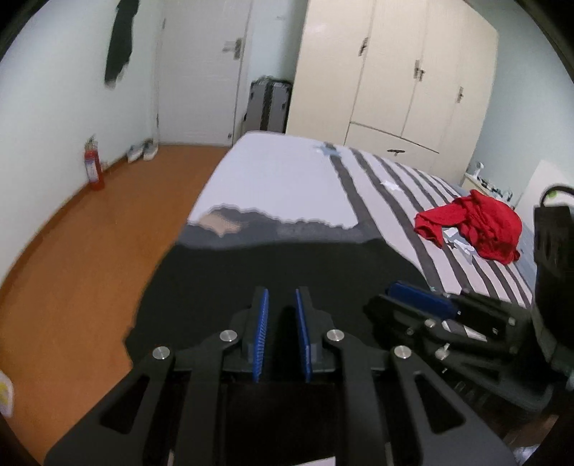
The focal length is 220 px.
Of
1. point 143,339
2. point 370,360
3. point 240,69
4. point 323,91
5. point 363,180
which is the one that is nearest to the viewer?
point 370,360

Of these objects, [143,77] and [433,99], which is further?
[143,77]

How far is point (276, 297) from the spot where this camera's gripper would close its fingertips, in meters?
0.04

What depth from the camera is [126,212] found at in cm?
101.2

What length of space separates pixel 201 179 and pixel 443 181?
1429 millimetres

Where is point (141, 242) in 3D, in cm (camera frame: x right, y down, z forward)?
(-66.7, 4.7, 88.2)

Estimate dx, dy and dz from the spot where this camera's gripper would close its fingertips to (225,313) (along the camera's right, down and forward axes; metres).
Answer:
(-0.040, 0.022, 0.012)

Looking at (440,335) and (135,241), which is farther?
(135,241)

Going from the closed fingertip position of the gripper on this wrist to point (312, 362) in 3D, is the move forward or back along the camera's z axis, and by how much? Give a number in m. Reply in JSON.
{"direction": "back", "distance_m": 0.065}

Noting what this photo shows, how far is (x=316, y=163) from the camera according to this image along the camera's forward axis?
0.59 meters

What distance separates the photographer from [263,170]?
50.8 cm

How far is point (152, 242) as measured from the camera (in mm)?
898

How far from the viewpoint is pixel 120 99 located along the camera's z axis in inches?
44.31

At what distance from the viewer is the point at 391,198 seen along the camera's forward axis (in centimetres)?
50.8

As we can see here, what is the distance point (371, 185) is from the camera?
0.55m

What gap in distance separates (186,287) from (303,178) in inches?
16.06

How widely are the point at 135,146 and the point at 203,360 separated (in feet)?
7.00

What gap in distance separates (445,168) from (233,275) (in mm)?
1848

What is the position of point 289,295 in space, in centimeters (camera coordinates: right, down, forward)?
(0.6, 5.0, 16.8)

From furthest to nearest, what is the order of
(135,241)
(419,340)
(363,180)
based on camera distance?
(135,241)
(363,180)
(419,340)

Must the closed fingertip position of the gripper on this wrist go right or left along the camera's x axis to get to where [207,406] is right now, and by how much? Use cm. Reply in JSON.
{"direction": "left", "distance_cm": 2.0}

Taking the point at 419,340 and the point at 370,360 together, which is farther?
the point at 419,340

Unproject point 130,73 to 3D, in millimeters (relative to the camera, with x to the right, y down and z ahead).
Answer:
(-1226, -1279, 1084)

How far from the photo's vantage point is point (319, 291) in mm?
174

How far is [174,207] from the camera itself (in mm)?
1115

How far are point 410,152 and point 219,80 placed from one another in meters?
1.62

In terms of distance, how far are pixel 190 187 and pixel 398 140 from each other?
141.5 centimetres
